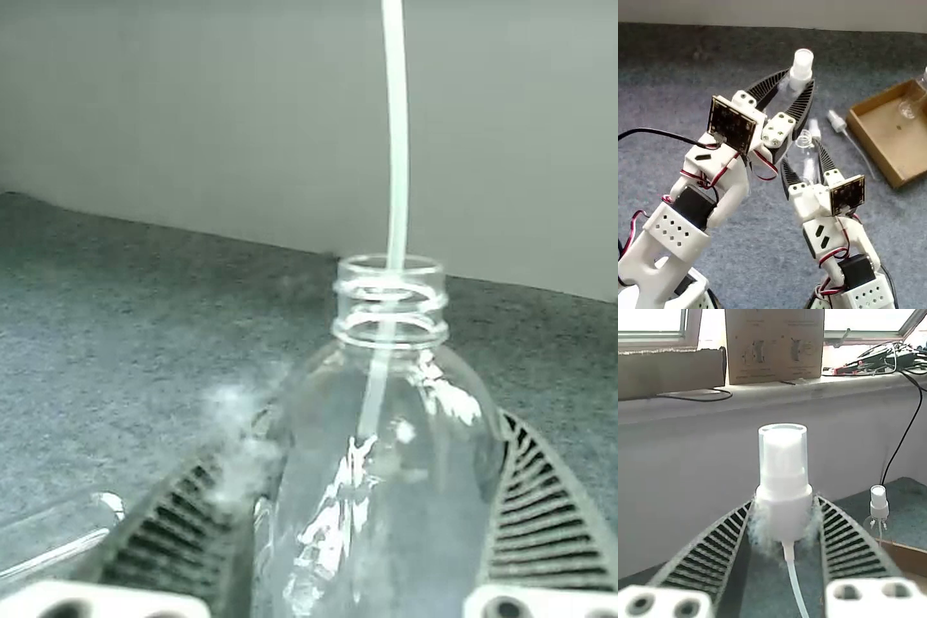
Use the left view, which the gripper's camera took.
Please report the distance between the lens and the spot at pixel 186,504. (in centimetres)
approximately 9.3 cm
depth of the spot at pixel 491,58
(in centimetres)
approximately 40.1 cm
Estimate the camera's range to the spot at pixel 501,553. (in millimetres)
approximately 85 mm
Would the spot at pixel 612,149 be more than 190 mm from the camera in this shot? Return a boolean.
true
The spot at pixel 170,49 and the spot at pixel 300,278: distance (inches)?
approximately 9.2 in
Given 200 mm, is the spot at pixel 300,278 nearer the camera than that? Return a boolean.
false
